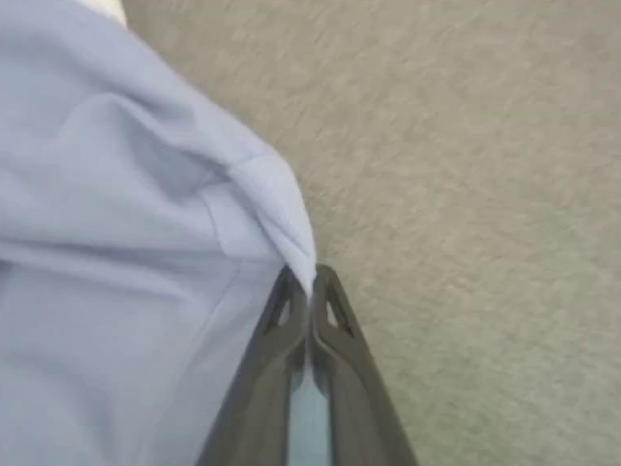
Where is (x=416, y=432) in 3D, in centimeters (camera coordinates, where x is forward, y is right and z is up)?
(11.6, 3.1, -5.8)

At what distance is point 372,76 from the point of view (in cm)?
13.8

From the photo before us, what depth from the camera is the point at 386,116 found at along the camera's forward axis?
0.134 metres

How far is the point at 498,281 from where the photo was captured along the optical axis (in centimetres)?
12.3

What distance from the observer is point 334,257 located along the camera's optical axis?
125mm

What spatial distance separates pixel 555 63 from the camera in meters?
0.138

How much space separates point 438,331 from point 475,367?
0.015 m

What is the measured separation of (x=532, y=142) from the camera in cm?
13.1

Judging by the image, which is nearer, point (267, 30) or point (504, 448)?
point (504, 448)

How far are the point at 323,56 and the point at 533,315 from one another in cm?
10.8

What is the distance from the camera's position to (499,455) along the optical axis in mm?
114

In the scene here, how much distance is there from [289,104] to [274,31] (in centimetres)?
3.0

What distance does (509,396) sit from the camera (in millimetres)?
117

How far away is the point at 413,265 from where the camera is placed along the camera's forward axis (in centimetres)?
12.5

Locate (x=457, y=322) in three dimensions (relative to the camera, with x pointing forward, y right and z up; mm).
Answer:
(121, 44, -27)

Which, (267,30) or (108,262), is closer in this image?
(108,262)

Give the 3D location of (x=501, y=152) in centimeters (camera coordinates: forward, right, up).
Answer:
(13.1, 6.2, 2.6)

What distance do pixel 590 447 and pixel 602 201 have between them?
2.90 inches

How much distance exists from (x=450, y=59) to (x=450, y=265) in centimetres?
7.1

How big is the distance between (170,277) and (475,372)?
3.71 inches
